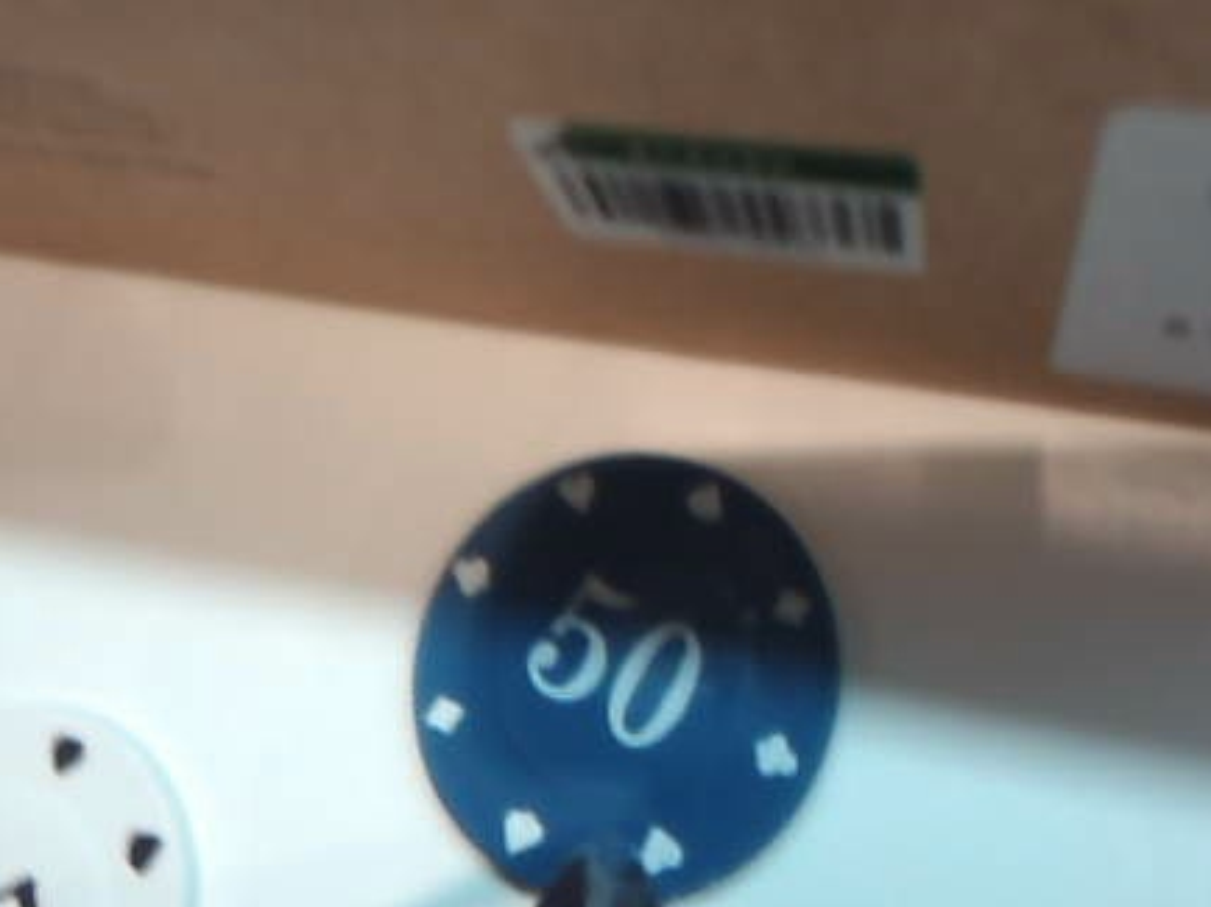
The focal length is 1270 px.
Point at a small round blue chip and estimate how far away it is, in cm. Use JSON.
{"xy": [629, 632], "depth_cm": 11.4}
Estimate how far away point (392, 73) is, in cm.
8.3
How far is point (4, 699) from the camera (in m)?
0.122
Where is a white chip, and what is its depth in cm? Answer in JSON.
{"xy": [9, 877], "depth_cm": 11.5}
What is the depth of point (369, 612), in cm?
12.0
